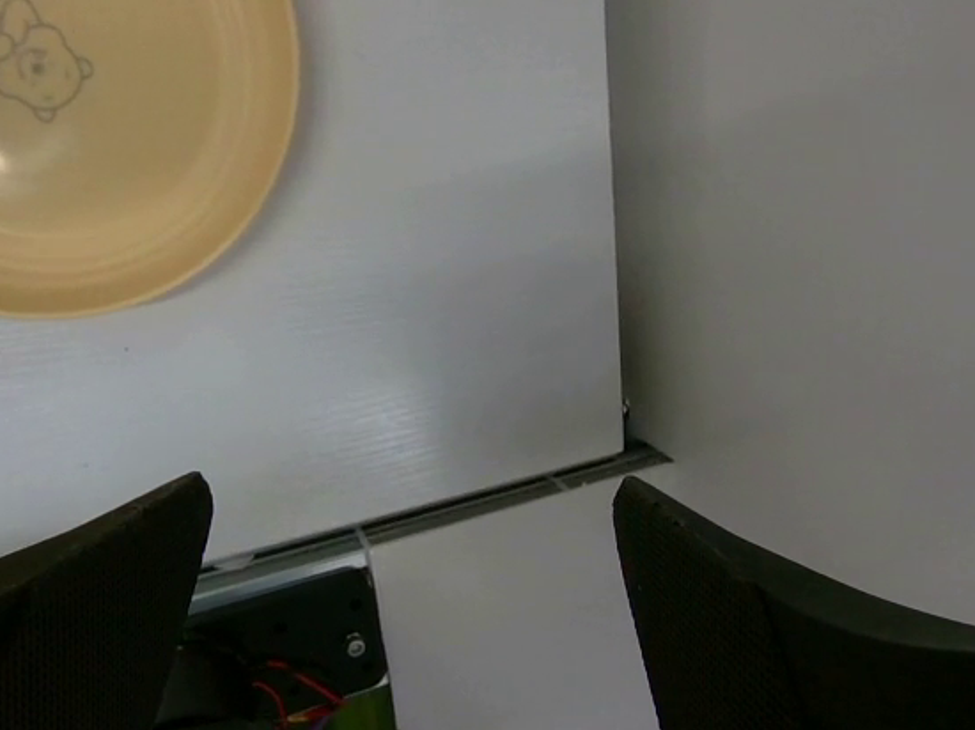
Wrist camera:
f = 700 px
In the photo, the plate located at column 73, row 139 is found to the left of the gripper.
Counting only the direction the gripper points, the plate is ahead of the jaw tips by 6.7 in.
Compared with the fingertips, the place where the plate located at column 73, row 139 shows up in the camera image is higher.
